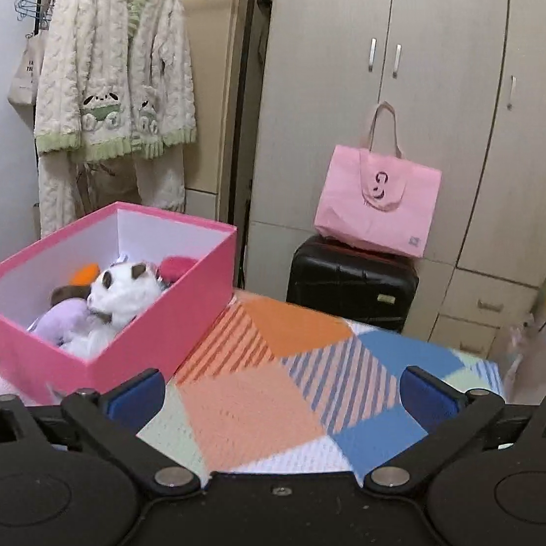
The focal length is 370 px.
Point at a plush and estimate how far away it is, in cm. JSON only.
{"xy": [123, 292], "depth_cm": 36.4}
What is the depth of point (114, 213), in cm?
50.3
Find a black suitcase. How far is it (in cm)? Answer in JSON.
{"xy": [351, 282], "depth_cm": 97.0}
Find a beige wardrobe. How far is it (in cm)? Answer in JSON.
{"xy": [435, 71], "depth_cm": 84.4}
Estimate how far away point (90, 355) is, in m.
0.32
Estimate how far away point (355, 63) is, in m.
0.90
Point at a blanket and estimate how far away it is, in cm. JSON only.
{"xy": [287, 390], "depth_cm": 38.3}
